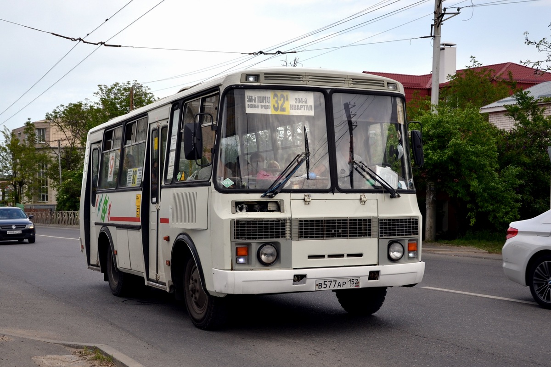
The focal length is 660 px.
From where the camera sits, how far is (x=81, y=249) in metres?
12.7

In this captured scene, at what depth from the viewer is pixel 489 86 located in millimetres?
35406

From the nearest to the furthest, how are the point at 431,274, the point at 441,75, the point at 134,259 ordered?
1. the point at 134,259
2. the point at 431,274
3. the point at 441,75

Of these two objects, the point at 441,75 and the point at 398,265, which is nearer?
the point at 398,265

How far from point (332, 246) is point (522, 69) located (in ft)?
151

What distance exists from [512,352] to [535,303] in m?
3.34

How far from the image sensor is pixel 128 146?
10.4 m

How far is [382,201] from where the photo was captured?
24.6 feet

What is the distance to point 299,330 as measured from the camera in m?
7.79

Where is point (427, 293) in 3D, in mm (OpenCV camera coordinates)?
(2407, 1743, 10508)

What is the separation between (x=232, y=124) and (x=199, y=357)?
2.46m

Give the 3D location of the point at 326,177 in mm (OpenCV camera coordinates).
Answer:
(560, -66, 7328)

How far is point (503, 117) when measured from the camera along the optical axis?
26.9 meters

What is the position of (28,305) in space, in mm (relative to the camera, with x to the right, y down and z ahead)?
(-3756, 1855, 10094)

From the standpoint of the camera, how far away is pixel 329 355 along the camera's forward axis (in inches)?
253

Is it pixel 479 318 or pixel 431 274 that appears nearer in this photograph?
pixel 479 318

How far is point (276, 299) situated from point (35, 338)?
402cm

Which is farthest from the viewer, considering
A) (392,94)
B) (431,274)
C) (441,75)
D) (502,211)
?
(441,75)

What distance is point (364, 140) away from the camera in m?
7.58

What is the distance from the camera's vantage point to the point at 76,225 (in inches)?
2143

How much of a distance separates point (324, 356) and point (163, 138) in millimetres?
3948

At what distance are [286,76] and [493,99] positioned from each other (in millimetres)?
30357

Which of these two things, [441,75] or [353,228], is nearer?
[353,228]
